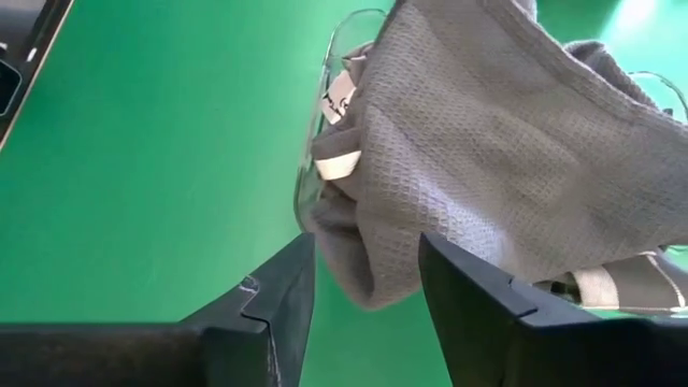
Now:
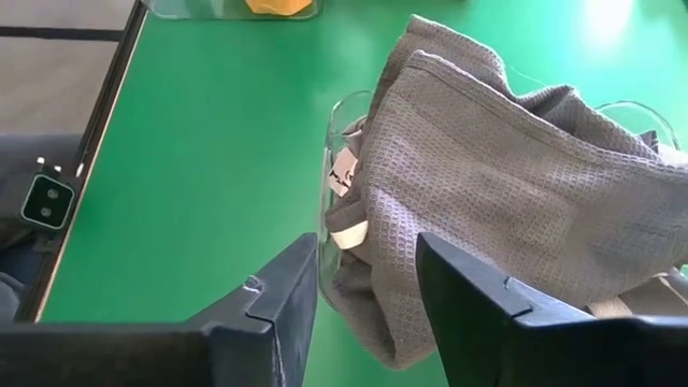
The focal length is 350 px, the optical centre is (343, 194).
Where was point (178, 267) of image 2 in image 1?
[141, 179]
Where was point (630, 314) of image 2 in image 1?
[615, 285]
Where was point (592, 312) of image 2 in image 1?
[577, 281]
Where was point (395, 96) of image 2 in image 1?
[412, 8]
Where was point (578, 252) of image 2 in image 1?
[578, 214]
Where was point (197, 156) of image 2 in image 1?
[174, 60]
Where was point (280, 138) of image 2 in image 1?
[270, 55]
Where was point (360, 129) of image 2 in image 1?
[364, 55]
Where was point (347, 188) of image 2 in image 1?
[340, 117]
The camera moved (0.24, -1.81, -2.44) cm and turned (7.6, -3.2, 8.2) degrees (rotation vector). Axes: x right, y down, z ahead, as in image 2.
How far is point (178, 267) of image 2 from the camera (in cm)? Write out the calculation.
Same point in image 1: (141, 179)
Lens distortion: small
Corrected for the turn = (141, 179) rotated by (-7.6, 3.2, -8.2) degrees = (168, 252)
Parallax in y = 252 - 267 = -15 px
Pixels from centre = 252 - 194 = 58 px
Depth = (focal length × move down - pixels from centre × move ahead) / parallax = (350 × (-1.81) - 58 × (-2.44)) / (-15) = (-633.5 - (-141.52)) / (-15) = -491.98 / (-15) = 32.8 cm
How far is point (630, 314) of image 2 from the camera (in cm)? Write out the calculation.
Same point in image 1: (615, 285)
Lens distortion: small
Corrected for the turn = (615, 285) rotated by (-7.6, 3.2, -8.2) degrees = (674, 297)
Parallax in x = 674 - 630 = 44 px
Pixels from centre = 674 - 343 = 331 px
Depth = (focal length × move right - pixels from centre × move ahead) / parallax = (350 × 0.24 - 331 × (-2.44)) / 44 = (84 - (-807.64)) / 44 = 891.64 / 44 = 20.3 cm
